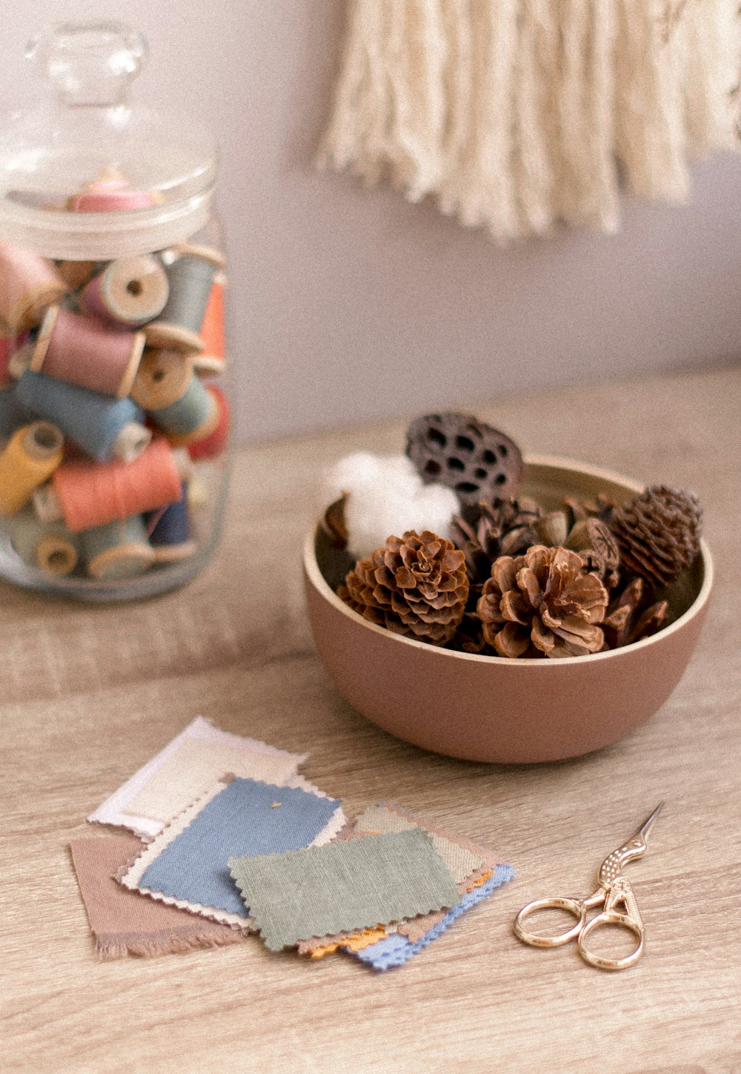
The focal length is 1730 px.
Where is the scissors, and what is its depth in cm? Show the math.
Pixel: (600, 897)
Edge pixels: (559, 946), (662, 803)
Size in the image = sqrt((662 - 559)^2 + (946 - 803)^2) = 176 px
Real size: about 6.6 cm
Depth = focal length * real size / size in the image = 1730 * 6.6 / 176 = 64.9 cm
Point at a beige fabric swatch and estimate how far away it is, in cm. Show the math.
Pixel: (181, 826)
Edge pixels: (124, 886), (339, 806)
Size in the image = sqrt((339 - 124)^2 + (886 - 806)^2) = 229 px
Real size: about 8.8 cm
Depth = focal length * real size / size in the image = 1730 * 8.8 / 229 = 66.5 cm
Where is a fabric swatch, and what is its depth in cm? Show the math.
Pixel: (343, 886)
Edge pixels: (244, 899), (448, 871)
Size in the image = sqrt((448 - 244)^2 + (899 - 871)^2) = 206 px
Real size: about 7.7 cm
Depth = focal length * real size / size in the image = 1730 * 7.7 / 206 = 64.7 cm
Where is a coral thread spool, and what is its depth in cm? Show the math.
Pixel: (112, 489)
Edge pixels: (35, 508), (187, 468)
Size in the image = sqrt((187 - 35)^2 + (508 - 468)^2) = 157 px
Real size: about 7.1 cm
Depth = focal length * real size / size in the image = 1730 * 7.1 / 157 = 78.2 cm
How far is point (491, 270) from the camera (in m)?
0.981
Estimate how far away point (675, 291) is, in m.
1.033
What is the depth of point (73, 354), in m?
0.755
